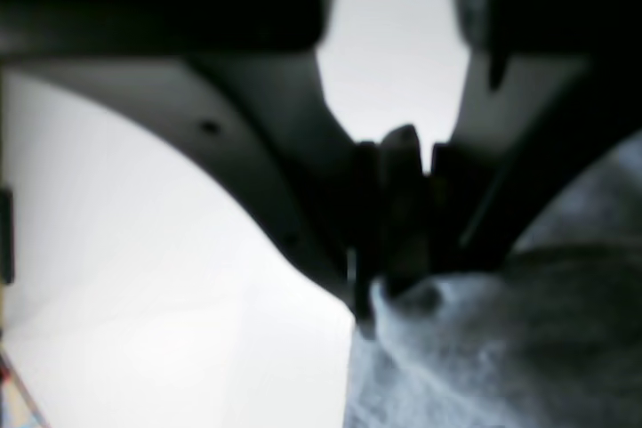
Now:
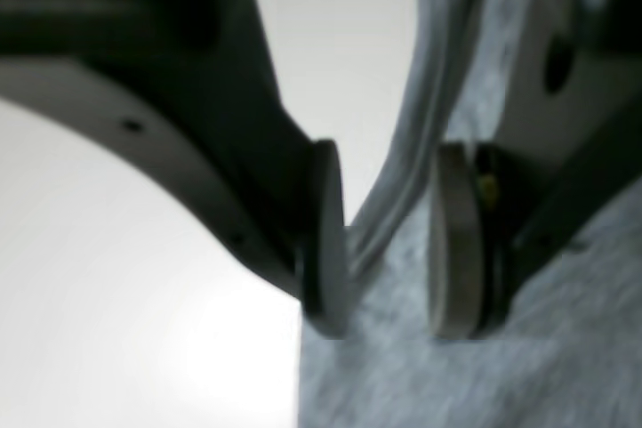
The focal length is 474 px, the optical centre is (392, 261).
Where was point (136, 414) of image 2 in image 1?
[259, 270]
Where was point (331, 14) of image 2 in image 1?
out of view
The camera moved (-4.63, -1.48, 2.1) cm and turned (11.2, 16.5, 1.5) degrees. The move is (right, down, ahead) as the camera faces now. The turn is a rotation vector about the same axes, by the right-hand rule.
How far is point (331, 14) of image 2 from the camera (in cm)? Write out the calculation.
In image 1: out of view, so can't triangulate
Depth by eye ~ 25.7 cm
